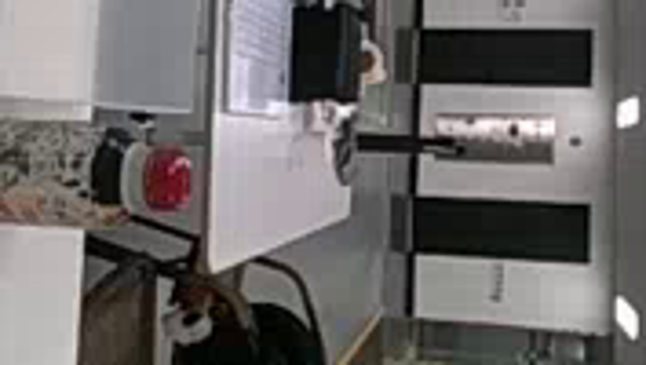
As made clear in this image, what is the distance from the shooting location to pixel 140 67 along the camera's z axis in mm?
611

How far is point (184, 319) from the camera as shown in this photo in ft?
5.886

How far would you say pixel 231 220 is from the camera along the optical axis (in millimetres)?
1328

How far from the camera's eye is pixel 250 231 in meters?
1.420

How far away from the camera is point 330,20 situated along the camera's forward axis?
1570 millimetres

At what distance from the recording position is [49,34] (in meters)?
0.565

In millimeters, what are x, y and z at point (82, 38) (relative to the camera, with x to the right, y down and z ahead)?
(-186, -112, 605)

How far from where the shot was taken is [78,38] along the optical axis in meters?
0.598

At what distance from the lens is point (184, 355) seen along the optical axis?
183.7cm

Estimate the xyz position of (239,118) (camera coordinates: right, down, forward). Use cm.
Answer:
(-14.0, -10.9, 133.2)

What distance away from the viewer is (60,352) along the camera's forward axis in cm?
61.0
